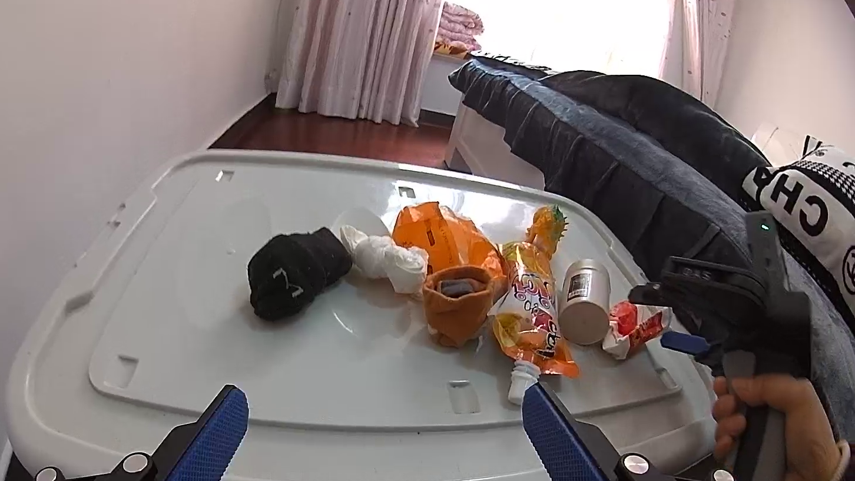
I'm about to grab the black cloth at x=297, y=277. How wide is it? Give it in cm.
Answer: roughly 5.2 centimeters
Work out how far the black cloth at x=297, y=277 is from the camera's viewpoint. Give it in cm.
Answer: Estimated at 23.1 centimeters.
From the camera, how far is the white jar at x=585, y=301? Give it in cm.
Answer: Maybe 26.6 centimeters.
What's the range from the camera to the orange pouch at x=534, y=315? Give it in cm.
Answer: I'd estimate 24.7 centimeters.
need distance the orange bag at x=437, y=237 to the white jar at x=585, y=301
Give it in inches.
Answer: It comes to 5.4 inches.
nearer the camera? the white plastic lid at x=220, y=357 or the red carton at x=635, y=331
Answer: The white plastic lid sits closer.
